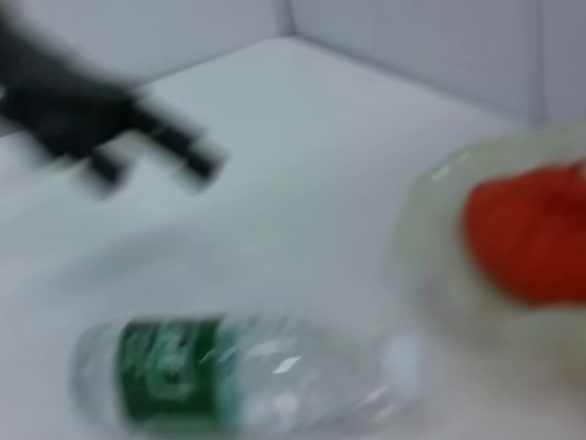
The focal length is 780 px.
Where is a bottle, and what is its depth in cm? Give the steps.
Position in the image: (266, 376)
Endpoints: (72, 370), (419, 380)
Apparent span = √((419 - 72)² + (380 - 370)²) = 347 px
True span ≈ 18.6 cm
Depth = focal length · true span / apparent span = 780 · 18.6 / 347 = 41.8 cm
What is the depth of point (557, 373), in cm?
40.3
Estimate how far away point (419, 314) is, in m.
0.466
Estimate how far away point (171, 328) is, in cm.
40.8
